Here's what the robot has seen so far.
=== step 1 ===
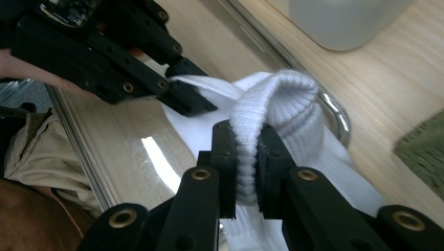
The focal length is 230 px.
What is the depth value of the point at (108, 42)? ~119 mm.
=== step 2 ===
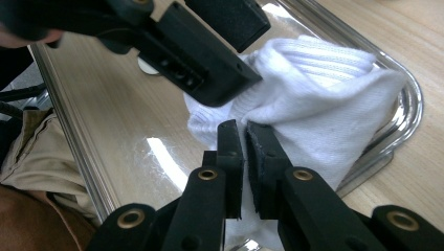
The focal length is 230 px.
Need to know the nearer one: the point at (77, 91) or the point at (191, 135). The point at (191, 135).
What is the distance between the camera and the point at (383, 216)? ~53 mm.
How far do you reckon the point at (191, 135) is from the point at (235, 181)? ~85 mm.
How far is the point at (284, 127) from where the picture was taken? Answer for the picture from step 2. ~86 mm.
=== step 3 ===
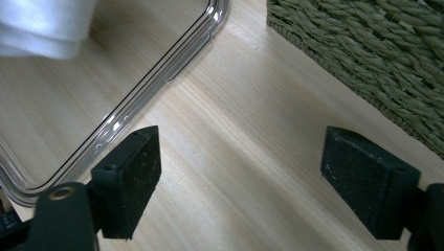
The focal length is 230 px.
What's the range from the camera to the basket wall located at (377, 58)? ~97 mm.
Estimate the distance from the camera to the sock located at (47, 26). ~109 mm.
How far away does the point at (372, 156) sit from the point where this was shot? ~71 mm.
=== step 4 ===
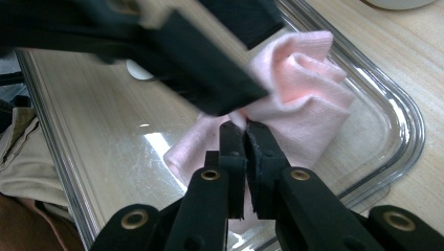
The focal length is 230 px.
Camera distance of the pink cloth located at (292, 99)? ~82 mm.
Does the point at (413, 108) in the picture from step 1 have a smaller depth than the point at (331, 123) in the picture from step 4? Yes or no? No.
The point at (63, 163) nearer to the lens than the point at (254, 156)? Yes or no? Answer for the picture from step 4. No.
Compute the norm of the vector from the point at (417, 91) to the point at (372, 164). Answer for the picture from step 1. ~60 mm.
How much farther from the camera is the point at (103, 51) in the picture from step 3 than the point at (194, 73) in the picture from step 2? 86 mm.
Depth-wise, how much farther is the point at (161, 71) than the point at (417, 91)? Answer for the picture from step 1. ~51 mm.
